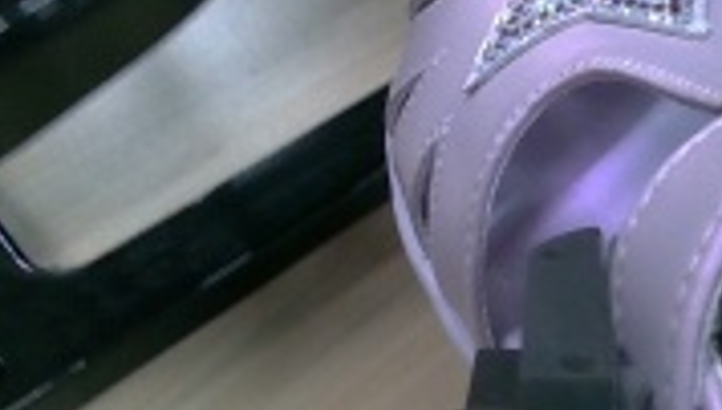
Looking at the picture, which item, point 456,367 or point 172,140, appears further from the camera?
point 172,140

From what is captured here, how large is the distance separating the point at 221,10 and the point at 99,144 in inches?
2.66

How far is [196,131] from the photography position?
291 millimetres

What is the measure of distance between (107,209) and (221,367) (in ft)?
0.213

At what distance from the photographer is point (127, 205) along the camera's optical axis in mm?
274

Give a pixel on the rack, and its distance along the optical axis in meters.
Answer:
(2, 265), 0.251 meters

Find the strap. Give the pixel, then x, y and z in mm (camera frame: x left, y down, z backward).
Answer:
(667, 371), at (-28, 15, -77)

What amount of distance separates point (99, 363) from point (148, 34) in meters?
0.094

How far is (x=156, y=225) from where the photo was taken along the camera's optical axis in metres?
0.252

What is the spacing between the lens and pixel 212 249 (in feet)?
0.801

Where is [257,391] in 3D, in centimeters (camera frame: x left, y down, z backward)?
(2.5, 4.7, -22.9)

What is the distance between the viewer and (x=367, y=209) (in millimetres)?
258

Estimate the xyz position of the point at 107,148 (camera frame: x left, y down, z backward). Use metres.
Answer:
(0.074, -0.017, -0.290)

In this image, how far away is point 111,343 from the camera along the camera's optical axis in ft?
0.757

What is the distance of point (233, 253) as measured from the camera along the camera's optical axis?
0.243 m

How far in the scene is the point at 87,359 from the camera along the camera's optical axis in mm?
228

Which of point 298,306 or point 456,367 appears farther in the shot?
point 298,306

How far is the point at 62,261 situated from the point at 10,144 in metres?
0.104
